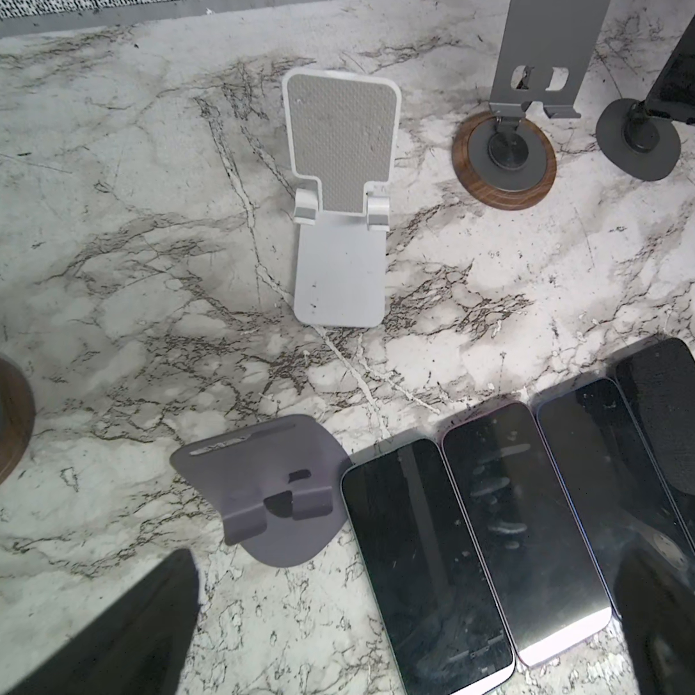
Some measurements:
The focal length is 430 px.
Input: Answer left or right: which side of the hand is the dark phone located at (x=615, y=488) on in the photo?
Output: right
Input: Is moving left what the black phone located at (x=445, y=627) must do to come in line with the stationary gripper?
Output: yes
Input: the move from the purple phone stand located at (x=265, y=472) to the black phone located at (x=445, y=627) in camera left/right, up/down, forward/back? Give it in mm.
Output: 94 millimetres to the right, 107 millimetres down and 54 millimetres forward
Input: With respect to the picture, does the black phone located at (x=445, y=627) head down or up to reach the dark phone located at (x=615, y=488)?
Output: up
